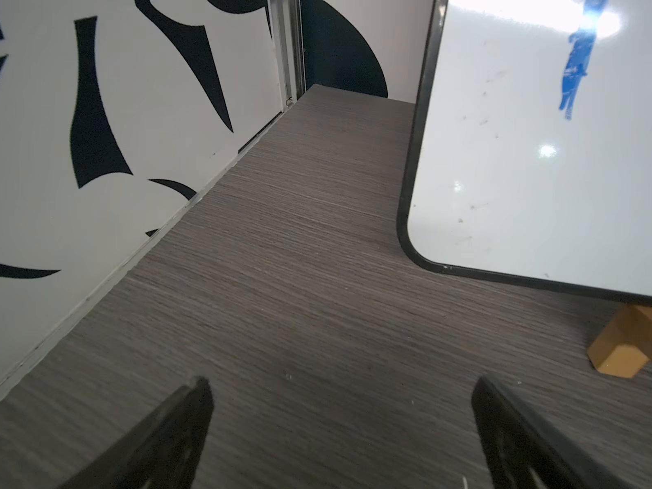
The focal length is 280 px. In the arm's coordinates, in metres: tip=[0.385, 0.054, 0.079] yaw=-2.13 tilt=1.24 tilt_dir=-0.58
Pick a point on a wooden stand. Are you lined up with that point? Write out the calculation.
Wooden stand: pixel (647, 333)
Where the gripper would land if lowered straight down: (329, 435)
Offset right in the image ≈ 0.156 m
Offset up in the image ≈ 0.032 m
Image right, in the arm's axes = (cos(yaw), sin(yaw)) = (cos(-2.13), sin(-2.13)) = (-0.531, -0.848)
Image up, in the arm's axes = (-sin(yaw), cos(yaw)) = (0.848, -0.531)
Move = offset right × image right + offset up × image up = 0.156 × (-0.531, -0.848) + 0.032 × (0.848, -0.531) = (-0.056, -0.149) m
Goal = tip + move = (0.385, 0.054) + (-0.056, -0.149) = (0.329, -0.095) m
Distance to move = √((-0.056)² + (-0.149)²) = 0.159 m
Lined up (within 0.02 m)? 0.159 ≥ 0.02, so no
